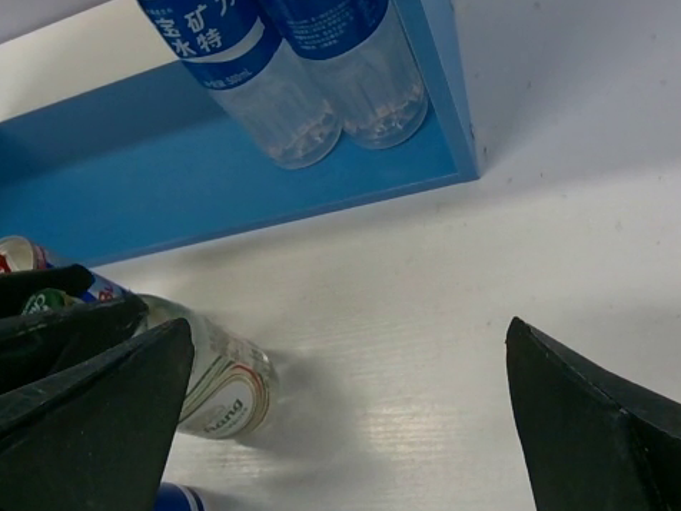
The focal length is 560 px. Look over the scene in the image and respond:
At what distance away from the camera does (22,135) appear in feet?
1.950

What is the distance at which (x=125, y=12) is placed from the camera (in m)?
0.631

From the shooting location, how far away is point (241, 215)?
0.434 meters

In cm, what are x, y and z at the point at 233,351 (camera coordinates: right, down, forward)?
(-6.0, 5.5, 32.2)

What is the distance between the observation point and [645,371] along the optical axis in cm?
29.1

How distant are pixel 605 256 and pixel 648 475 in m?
0.282

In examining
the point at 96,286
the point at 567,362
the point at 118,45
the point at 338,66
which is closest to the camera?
the point at 567,362

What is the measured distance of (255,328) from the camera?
39.8 cm

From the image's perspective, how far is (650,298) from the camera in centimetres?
30.5

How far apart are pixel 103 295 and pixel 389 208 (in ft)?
0.640

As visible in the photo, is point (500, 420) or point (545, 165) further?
point (545, 165)

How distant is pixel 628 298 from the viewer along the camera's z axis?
1.016 ft

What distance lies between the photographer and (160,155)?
0.497 metres

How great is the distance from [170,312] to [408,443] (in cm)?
15.3

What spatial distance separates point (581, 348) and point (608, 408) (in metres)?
0.245

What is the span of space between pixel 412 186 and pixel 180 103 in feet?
0.818

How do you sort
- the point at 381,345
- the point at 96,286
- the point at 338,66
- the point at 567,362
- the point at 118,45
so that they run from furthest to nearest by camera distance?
the point at 118,45, the point at 381,345, the point at 338,66, the point at 96,286, the point at 567,362

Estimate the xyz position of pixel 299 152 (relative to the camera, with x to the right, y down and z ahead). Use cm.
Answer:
(-2.9, -7.4, 40.9)

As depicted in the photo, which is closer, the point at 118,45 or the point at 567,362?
the point at 567,362

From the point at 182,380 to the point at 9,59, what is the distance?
2.296 feet

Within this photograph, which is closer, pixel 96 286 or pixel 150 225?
pixel 96 286

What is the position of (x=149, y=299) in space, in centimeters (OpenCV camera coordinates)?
(-9.5, 2.2, 28.3)

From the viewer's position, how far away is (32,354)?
22.0 centimetres
